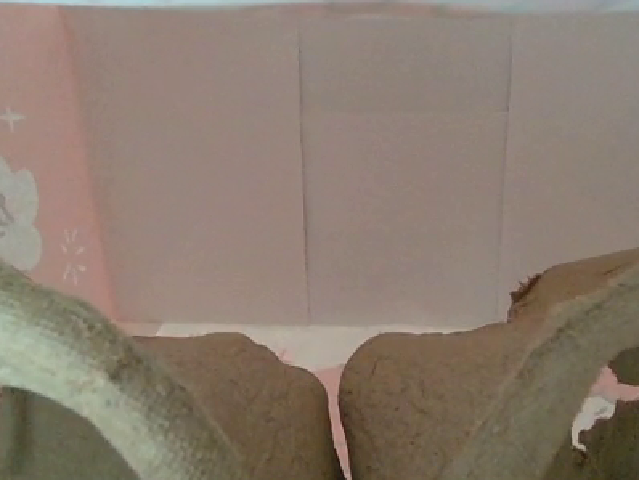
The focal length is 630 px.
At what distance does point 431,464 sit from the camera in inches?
2.69

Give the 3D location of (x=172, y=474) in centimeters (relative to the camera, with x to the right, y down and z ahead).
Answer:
(-1.3, 2.1, 5.7)

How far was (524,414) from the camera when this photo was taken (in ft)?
0.196

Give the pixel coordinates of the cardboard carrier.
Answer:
(443, 419)

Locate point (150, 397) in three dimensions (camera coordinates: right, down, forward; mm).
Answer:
(-16, 15, 58)

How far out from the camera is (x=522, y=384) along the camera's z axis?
0.199 feet

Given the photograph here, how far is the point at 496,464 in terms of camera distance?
0.192 ft

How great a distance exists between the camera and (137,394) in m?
0.058

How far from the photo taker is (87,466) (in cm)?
9.4

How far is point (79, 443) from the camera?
93 millimetres

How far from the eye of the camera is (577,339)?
0.062 m
